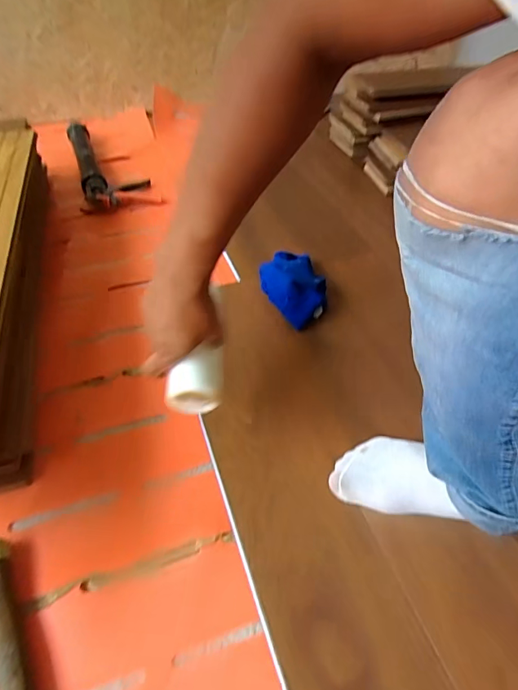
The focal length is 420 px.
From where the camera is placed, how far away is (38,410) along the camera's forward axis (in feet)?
2.00

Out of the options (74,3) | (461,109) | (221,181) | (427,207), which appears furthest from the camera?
(74,3)

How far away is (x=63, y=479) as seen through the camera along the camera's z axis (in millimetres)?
558

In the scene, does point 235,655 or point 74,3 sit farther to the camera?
point 74,3

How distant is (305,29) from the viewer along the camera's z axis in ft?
0.92

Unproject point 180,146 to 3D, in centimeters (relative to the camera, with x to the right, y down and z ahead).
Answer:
(-25.6, -64.3, 135.2)

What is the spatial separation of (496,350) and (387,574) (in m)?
0.34

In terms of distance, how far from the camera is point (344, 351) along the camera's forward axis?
72.0cm

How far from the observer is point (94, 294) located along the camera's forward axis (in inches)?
31.06

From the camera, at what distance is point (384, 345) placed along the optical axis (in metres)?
0.72

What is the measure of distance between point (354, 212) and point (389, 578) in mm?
802

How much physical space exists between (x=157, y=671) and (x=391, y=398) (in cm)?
46.0

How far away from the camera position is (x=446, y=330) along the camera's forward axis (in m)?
0.28

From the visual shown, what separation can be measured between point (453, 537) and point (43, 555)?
1.582ft

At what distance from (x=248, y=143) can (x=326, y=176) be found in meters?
0.79

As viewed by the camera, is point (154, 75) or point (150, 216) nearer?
point (150, 216)

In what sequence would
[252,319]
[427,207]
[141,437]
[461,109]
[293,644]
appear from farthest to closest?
[252,319] → [141,437] → [293,644] → [427,207] → [461,109]

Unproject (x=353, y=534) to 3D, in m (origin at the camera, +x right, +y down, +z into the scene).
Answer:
(0.113, 0.227, 0.505)

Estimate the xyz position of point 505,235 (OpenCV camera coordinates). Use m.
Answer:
(0.128, -0.057, 0.220)

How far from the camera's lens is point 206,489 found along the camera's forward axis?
1.804ft

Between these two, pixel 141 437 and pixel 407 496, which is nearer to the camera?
pixel 407 496

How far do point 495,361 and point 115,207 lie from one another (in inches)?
36.70

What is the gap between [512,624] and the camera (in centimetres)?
44.9
